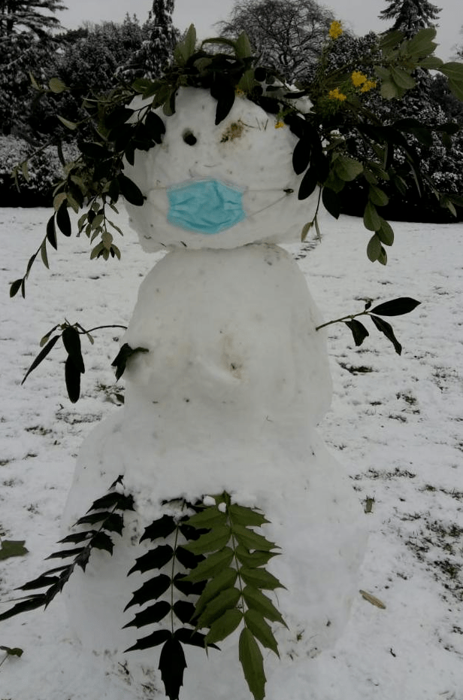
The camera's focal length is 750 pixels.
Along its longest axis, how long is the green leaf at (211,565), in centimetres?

11.0 cm

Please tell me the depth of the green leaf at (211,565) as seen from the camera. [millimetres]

1488 mm

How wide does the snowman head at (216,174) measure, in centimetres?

41.0 cm

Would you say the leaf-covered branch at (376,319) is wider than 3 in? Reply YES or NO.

YES

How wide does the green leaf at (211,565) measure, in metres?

0.034 m

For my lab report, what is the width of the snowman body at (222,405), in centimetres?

58.0 cm

